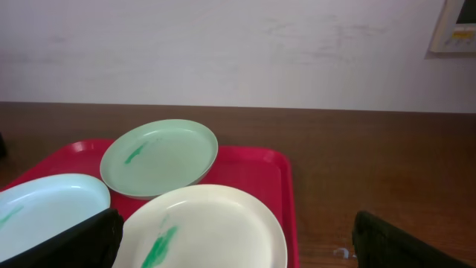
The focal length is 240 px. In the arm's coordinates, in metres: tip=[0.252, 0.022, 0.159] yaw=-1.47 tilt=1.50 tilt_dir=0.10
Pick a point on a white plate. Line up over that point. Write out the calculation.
White plate: at (204, 228)
Spot straight below the gripper: below the picture
Error right in the picture ≈ -0.045 m
Error up in the picture ≈ 0.135 m
Picture right, in the arm's axes = (cos(yaw), sin(yaw)) = (cos(-1.47), sin(-1.47)) = (0.101, -0.995)
Picture up, in the arm's axes = (-sin(yaw), cos(yaw)) = (0.995, 0.101)
Move = error right · picture right + error up · picture up = -0.045 · (0.101, -0.995) + 0.135 · (0.995, 0.101) = (0.130, 0.058) m
Target = tip + move = (0.252, 0.022) + (0.130, 0.058) = (0.382, 0.080) m
Length of the move = √(0.130² + 0.058²) = 0.142 m
Already lined up (within 0.02 m)? 0.142 ≥ 0.02, so no
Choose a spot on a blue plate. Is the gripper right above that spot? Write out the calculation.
Blue plate: at (44, 212)
Spot straight below the gripper: below the picture
Error right in the picture ≈ -0.265 m
Error up in the picture ≈ 0.162 m
Picture right, in the arm's axes = (cos(yaw), sin(yaw)) = (cos(-1.47), sin(-1.47)) = (0.101, -0.995)
Picture up, in the arm's axes = (-sin(yaw), cos(yaw)) = (0.995, 0.101)
Move = error right · picture right + error up · picture up = -0.265 · (0.101, -0.995) + 0.162 · (0.995, 0.101) = (0.134, 0.280) m
Target = tip + move = (0.252, 0.022) + (0.134, 0.280) = (0.386, 0.302) m
Length of the move = √(0.134² + 0.280²) = 0.310 m
Lined up (within 0.02 m)? 0.310 ≥ 0.02, so no
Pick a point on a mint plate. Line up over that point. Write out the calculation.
Mint plate: at (158, 158)
Spot straight below the gripper: below the picture
Error right in the picture ≈ -0.140 m
Error up in the picture ≈ 0.274 m
Picture right, in the arm's axes = (cos(yaw), sin(yaw)) = (cos(-1.47), sin(-1.47)) = (0.101, -0.995)
Picture up, in the arm's axes = (-sin(yaw), cos(yaw)) = (0.995, 0.101)
Move = error right · picture right + error up · picture up = -0.140 · (0.101, -0.995) + 0.274 · (0.995, 0.101) = (0.258, 0.167) m
Target = tip + move = (0.252, 0.022) + (0.258, 0.167) = (0.510, 0.189) m
Length of the move = √(0.258² + 0.167²) = 0.307 m
Already lined up (within 0.02 m)? 0.307 ≥ 0.02, so no
